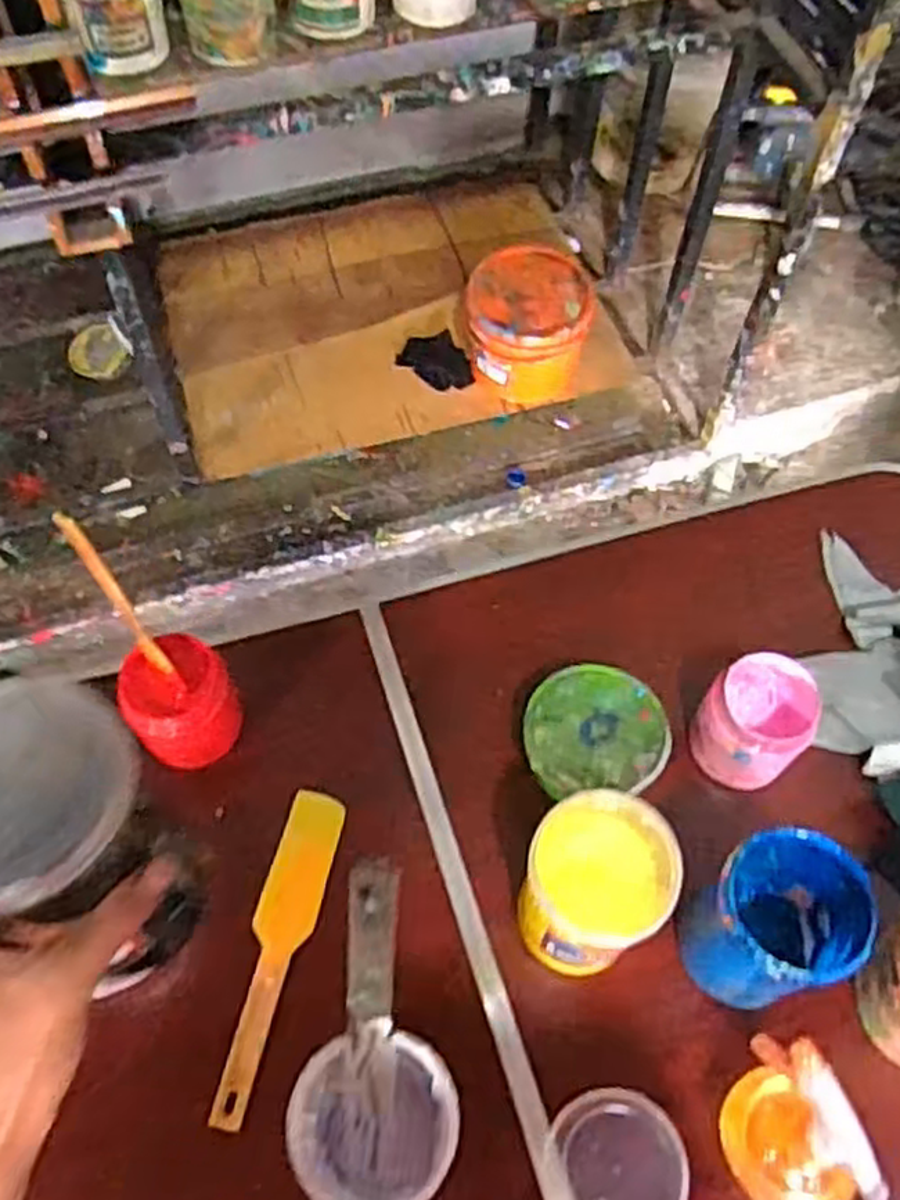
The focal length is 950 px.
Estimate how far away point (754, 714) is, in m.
0.757
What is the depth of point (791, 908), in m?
0.630
